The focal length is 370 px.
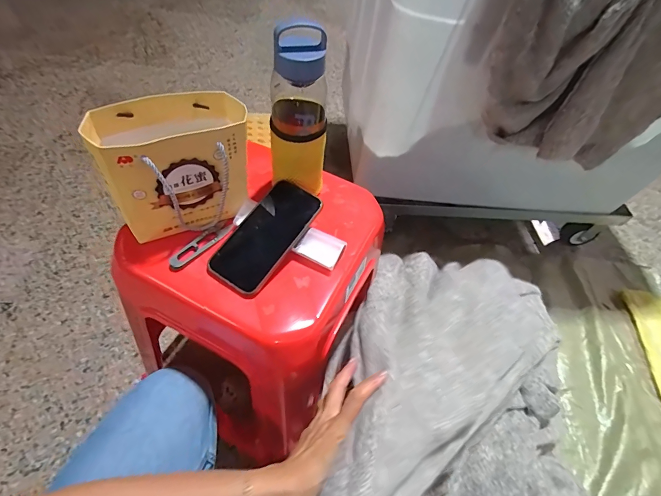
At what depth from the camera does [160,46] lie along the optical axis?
5.096ft

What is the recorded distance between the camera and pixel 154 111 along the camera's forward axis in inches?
16.68

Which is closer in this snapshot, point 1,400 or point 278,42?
point 278,42

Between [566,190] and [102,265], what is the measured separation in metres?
1.23

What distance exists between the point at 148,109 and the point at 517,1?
0.56 metres

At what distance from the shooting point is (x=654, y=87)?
0.64 m

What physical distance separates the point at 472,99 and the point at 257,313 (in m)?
0.60

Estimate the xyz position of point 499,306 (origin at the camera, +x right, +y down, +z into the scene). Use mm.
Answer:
(275, 96, 596)

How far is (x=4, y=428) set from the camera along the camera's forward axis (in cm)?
72.2

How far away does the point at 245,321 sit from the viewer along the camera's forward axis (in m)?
0.43

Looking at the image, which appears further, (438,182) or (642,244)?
(642,244)

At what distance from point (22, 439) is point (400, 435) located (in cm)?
77.2

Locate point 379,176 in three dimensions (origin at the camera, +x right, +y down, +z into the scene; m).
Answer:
(0.125, -0.181, 0.923)

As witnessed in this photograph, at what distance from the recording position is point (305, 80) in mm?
420

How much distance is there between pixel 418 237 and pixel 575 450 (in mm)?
659

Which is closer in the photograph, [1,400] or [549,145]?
[549,145]

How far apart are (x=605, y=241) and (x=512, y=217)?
0.44 meters

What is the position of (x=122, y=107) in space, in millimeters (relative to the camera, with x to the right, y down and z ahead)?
(-227, -153, 400)

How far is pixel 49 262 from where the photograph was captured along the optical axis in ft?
3.10

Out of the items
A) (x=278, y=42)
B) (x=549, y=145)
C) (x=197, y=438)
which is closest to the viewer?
(x=278, y=42)

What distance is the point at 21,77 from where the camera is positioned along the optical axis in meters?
1.29

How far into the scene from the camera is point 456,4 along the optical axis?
588 millimetres

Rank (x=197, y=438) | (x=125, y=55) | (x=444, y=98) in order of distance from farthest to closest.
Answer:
(x=125, y=55), (x=444, y=98), (x=197, y=438)
